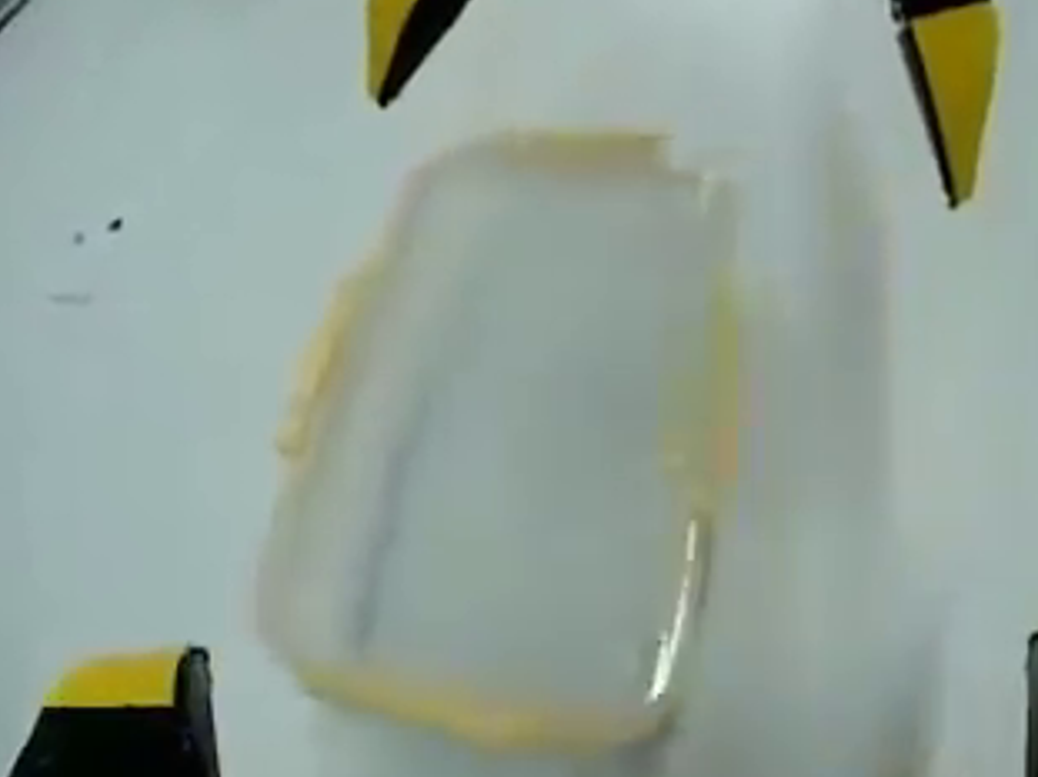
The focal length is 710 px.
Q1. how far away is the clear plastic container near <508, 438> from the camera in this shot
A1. 25.2 centimetres.

